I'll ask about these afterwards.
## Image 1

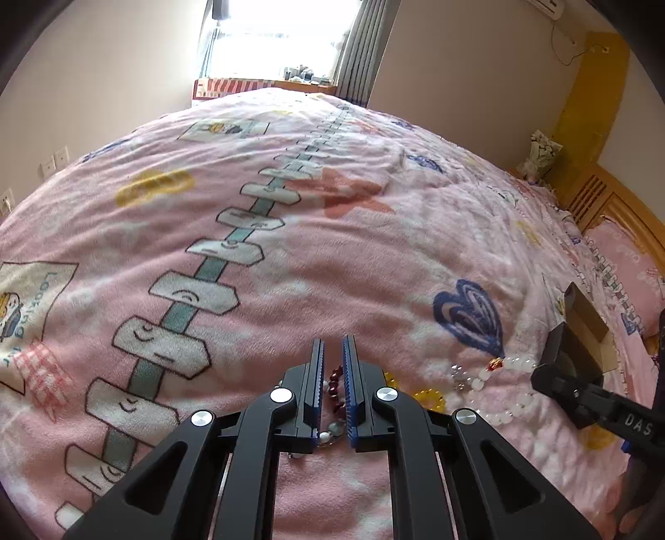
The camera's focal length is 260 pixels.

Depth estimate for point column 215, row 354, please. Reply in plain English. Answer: In this image, the depth of point column 215, row 354 is roughly 6.8 in.
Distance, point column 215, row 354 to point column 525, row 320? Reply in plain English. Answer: Taking depth into account, point column 215, row 354 and point column 525, row 320 are 16.1 in apart.
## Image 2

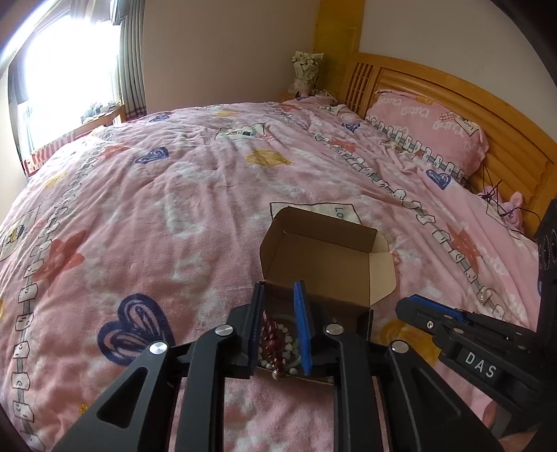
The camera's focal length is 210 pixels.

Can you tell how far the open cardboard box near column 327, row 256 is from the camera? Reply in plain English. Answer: Relative to the camera, the open cardboard box near column 327, row 256 sits at a depth of 11.7 in.
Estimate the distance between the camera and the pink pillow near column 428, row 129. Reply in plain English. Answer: Looking through the camera, the pink pillow near column 428, row 129 is about 27.4 in away.
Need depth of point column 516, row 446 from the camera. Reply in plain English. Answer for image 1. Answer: The distance between the camera and point column 516, row 446 comes out to 7.0 in.
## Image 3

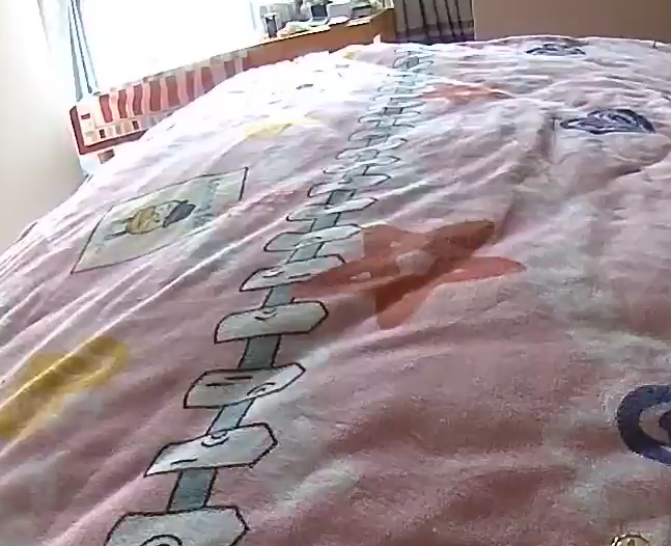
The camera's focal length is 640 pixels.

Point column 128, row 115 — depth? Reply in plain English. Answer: Point column 128, row 115 lies at roughly 86.6 in from the camera.
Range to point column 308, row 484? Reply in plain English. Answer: The camera is separated from point column 308, row 484 by 12.6 in.
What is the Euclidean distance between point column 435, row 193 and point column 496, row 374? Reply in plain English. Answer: From point column 435, row 193 to point column 496, row 374 it is 11.4 in.
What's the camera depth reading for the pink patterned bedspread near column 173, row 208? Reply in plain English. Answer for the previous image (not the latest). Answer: Relative to the camera, the pink patterned bedspread near column 173, row 208 sits at a depth of 15.5 in.
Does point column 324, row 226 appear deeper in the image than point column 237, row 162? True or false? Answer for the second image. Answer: False
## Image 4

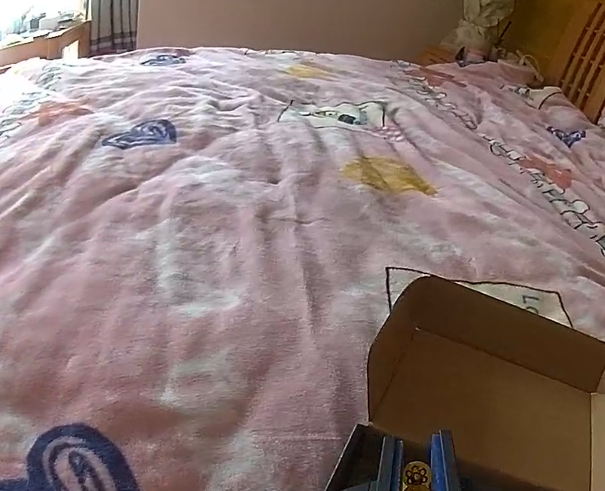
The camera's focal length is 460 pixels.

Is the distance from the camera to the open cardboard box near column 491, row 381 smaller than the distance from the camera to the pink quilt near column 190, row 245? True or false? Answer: True
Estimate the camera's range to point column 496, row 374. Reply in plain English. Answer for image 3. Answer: From the lens, point column 496, row 374 is about 14.1 in away.
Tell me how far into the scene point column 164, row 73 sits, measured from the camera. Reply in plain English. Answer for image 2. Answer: Point column 164, row 73 sits 45.0 in from the camera.
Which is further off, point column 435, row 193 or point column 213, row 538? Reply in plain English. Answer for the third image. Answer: Between point column 213, row 538 and point column 435, row 193, the one that lies farther from the camera is point column 435, row 193.
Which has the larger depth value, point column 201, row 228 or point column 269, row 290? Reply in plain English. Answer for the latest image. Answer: Seen from the camera, of point column 201, row 228 and point column 269, row 290 the further one is point column 201, row 228.
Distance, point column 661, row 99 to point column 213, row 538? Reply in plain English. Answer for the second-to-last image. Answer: The actual distance between point column 661, row 99 and point column 213, row 538 is close to 34.0 in.
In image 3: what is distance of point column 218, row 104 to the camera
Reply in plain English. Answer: The image puts point column 218, row 104 at a depth of 46.9 in.
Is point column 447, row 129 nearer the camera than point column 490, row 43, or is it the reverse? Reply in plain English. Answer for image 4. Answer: Point column 447, row 129 and point column 490, row 43 differ in depth, and the closer of them is point column 447, row 129.
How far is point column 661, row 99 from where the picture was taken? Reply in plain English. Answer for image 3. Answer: The camera sees point column 661, row 99 at a depth of 33.5 in.
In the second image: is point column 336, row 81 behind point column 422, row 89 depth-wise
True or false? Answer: True
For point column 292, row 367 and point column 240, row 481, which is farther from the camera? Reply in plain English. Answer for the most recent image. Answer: Of point column 292, row 367 and point column 240, row 481, the more distant from the viewpoint is point column 292, row 367.
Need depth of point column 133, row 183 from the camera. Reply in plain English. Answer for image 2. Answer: The distance between the lens and point column 133, row 183 is 17.8 in.
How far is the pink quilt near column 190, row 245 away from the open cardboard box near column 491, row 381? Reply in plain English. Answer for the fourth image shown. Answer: Between the pink quilt near column 190, row 245 and the open cardboard box near column 491, row 381, the distance is 11.5 in.
